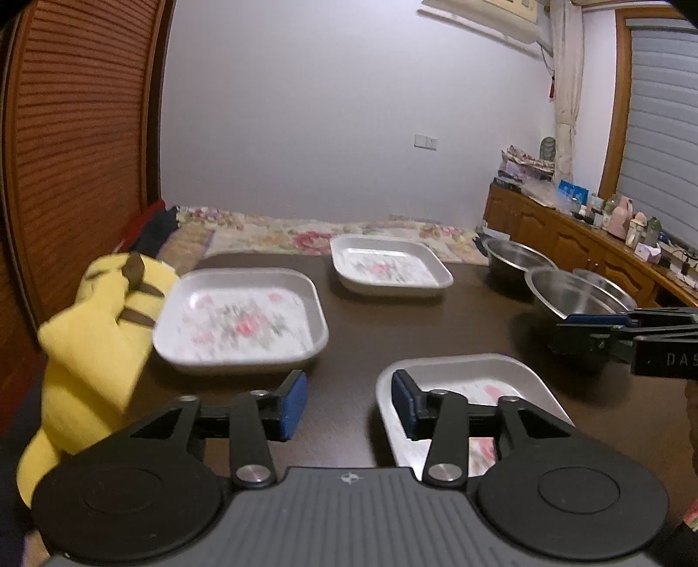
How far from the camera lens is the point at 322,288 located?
1.269 feet

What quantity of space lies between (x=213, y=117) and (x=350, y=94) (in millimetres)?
911

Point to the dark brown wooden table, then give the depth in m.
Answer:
(358, 336), 0.316 m

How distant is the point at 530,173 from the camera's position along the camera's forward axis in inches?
76.26

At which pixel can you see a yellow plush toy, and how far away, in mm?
(94, 340), 322 mm

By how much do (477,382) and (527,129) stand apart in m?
2.60

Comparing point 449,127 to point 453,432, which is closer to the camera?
point 453,432

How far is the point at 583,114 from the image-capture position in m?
1.56

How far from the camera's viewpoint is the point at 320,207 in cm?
218.8

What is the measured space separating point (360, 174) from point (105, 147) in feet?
5.54

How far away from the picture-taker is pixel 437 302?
39.2cm

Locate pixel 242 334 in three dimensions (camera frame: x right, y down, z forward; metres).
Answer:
(-0.102, 0.028, 0.289)

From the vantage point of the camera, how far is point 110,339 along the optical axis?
347 millimetres

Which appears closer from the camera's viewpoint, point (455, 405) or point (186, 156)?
point (455, 405)

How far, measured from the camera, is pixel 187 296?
0.32 m

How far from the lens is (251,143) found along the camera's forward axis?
1875 millimetres

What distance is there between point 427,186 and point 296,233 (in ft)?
4.31

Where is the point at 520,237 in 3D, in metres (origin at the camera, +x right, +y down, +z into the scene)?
(1.118, -0.444, 1.936)

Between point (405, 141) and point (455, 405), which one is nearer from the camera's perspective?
point (455, 405)
